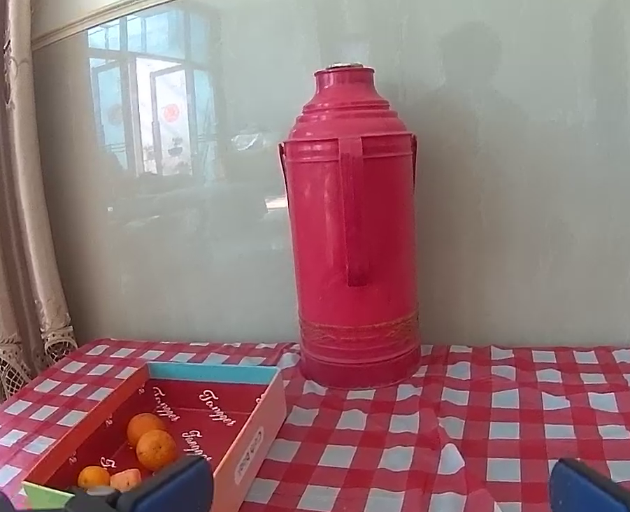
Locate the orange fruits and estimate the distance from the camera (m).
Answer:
[156, 448], 0.435 m

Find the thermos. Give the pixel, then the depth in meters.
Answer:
(358,228), 0.530 meters

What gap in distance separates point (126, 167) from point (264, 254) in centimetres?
27.2

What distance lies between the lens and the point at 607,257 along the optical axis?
2.000ft

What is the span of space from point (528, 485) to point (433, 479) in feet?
0.271

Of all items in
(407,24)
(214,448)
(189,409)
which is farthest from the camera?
(407,24)

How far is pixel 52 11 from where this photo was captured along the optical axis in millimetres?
774

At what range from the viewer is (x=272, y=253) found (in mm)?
745

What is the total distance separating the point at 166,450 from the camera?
441mm

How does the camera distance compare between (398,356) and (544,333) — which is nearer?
(398,356)

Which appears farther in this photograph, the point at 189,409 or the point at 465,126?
the point at 465,126

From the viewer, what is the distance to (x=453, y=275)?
67.7cm

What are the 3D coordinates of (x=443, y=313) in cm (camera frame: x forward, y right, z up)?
(69.1, 17.4, -7.7)

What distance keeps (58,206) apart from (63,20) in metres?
0.330

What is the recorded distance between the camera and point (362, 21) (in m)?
0.640

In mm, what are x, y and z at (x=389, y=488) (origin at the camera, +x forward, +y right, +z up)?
(399, 59, -192)

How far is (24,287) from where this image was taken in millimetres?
792

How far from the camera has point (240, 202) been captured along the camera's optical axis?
0.743m

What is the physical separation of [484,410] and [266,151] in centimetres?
44.5
